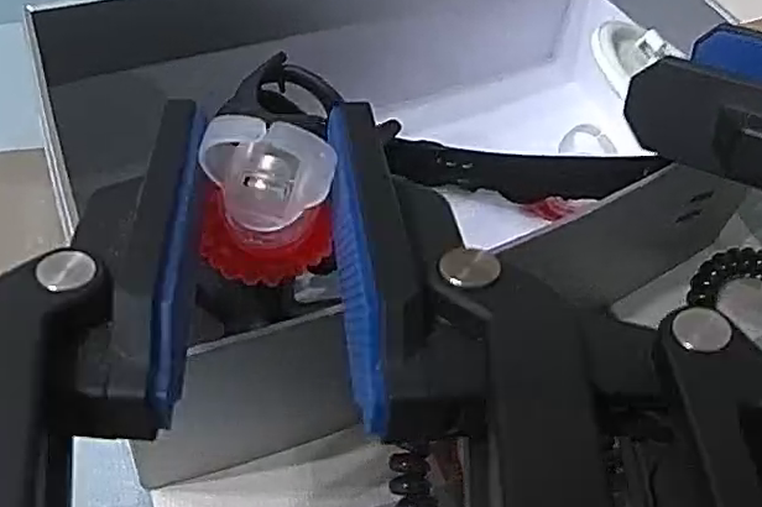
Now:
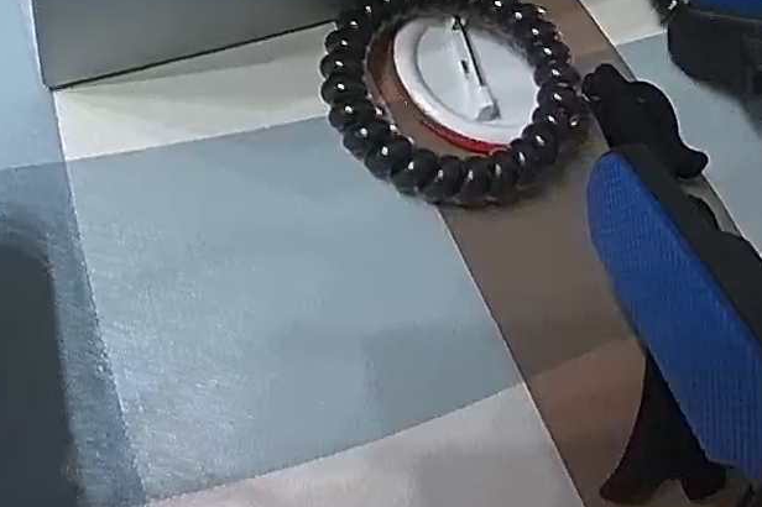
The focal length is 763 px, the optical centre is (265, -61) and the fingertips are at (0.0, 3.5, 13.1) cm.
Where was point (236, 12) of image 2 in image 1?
[313, 415]
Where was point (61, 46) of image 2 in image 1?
[155, 455]
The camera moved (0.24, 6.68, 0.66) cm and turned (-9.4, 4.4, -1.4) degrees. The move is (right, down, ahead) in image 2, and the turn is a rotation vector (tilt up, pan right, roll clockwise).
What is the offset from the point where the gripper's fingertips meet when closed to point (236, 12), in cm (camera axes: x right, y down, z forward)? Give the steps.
In image 1: (313, 415)
Lens distortion: too large to triangulate
Estimated depth ≈ 15.1 cm
Right of the camera = (x − centre x) × depth / focal length = (236 − 265) × 15.1 / 763 = -0.6 cm
Down from the camera = (y − centre y) × depth / focal length = (12 − (-61)) × 15.1 / 763 = 1.4 cm
Offset = (right, down, depth) − fingertips = (-0.6, 1.4, 15.1) − (0.0, 3.5, 13.1) = (-0.6, -2.1, 2.0) cm
Between the fingers? no
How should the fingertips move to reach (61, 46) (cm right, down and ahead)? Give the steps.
In image 1: (155, 455)
Lens distortion: too large to triangulate
Estimated depth ≈ 13.6 cm
Right of the camera ≈ -3.8 cm
Down from the camera ≈ 2.0 cm
Offset = (right, down, depth) − fingertips = (-3.8, 2.0, 13.6) − (0.0, 3.5, 13.1) = (-3.8, -1.5, 0.5) cm
Between the fingers? maybe
